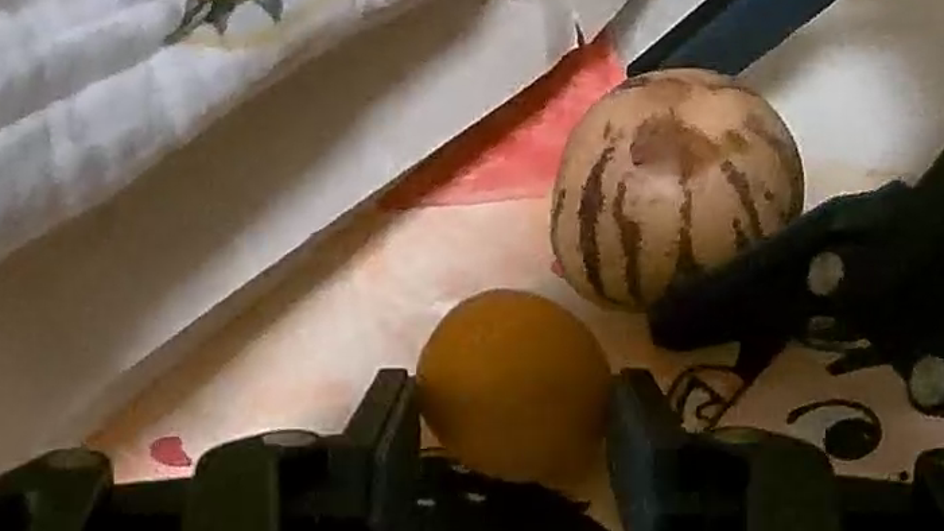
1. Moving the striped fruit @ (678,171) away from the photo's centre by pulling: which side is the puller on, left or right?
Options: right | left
right
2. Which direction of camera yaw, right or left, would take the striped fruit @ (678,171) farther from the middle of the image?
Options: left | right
left
